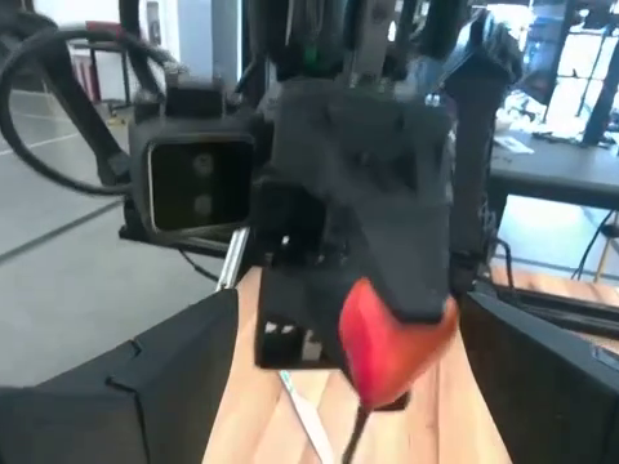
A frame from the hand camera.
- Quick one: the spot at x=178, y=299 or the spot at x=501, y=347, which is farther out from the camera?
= spot at x=178, y=299
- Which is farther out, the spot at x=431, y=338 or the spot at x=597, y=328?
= spot at x=597, y=328
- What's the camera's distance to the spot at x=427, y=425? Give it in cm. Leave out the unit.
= 47.0
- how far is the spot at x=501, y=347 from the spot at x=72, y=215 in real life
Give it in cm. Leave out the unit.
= 327.7
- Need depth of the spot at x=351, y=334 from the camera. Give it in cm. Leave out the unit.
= 10.3
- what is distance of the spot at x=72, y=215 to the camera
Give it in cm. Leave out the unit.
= 290.2
